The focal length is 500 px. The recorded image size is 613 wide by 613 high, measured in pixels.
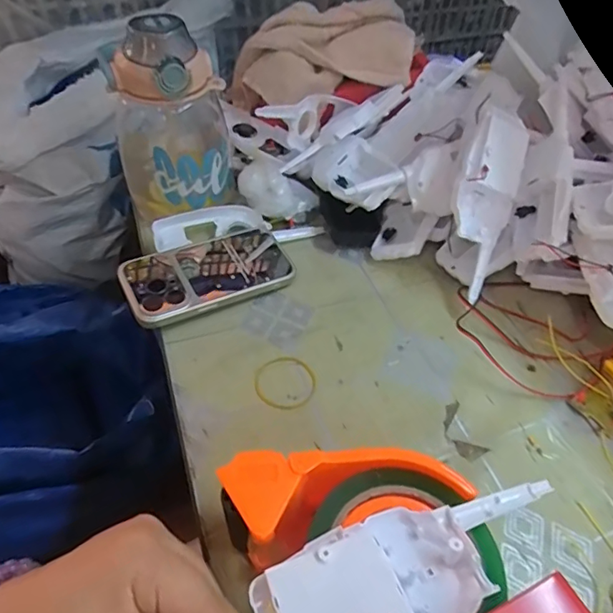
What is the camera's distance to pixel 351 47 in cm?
53.5

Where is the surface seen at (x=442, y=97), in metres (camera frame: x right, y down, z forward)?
(0.144, -0.221, 0.527)

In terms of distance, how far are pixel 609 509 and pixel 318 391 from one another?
215 mm

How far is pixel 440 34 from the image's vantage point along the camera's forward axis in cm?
124.3

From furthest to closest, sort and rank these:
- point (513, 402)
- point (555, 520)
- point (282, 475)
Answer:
point (513, 402), point (555, 520), point (282, 475)

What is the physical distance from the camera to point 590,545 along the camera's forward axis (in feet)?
1.057

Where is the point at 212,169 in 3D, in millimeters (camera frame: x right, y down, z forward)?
(-92, -134, 488)

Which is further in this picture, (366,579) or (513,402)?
(513,402)

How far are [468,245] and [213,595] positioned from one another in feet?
1.257

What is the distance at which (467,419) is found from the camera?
0.380 meters

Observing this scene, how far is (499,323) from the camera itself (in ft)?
1.437

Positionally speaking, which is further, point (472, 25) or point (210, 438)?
point (472, 25)

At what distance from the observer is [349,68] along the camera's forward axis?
540 millimetres

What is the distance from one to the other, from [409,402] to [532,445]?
0.305 feet

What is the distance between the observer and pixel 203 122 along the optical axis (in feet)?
2.024

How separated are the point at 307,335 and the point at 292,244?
0.406 ft

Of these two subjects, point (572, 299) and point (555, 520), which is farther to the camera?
point (572, 299)

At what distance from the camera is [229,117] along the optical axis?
0.547 meters

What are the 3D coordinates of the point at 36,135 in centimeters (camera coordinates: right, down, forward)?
(-33.3, -21.0, 61.4)

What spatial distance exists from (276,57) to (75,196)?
0.307 metres

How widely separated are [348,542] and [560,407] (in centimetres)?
23.2

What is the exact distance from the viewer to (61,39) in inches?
27.49

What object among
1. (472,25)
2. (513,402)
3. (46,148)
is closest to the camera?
(513,402)
